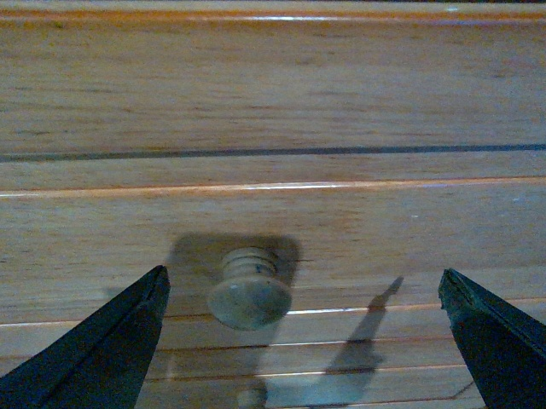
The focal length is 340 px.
* **the knob at (249, 295) distance to camera:** 9.6 centimeters
* **lateral move to align with the knob at (249, 295):** left: 1.5 centimeters
